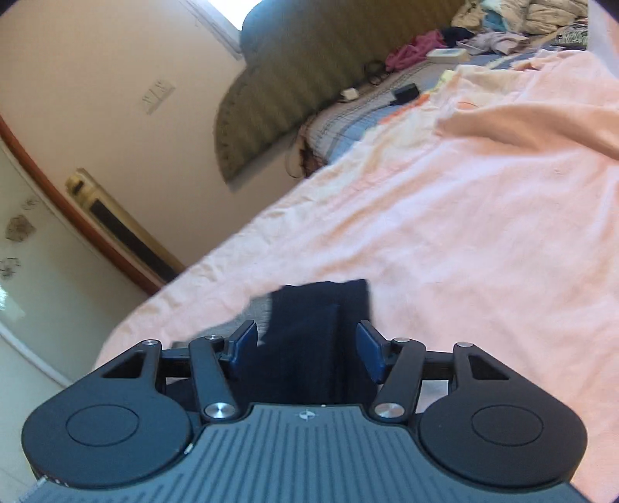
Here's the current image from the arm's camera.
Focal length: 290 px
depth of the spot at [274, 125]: 1081 mm
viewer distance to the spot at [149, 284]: 1421 mm
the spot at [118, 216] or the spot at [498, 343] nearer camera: The spot at [498, 343]
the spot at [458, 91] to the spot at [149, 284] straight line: 1592 mm
